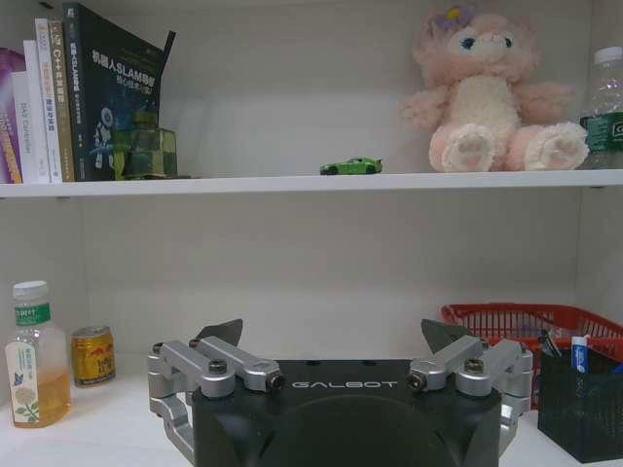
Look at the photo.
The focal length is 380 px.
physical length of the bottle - 8in.
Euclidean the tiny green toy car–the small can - 21in.
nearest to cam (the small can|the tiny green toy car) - The tiny green toy car.
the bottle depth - 21in.
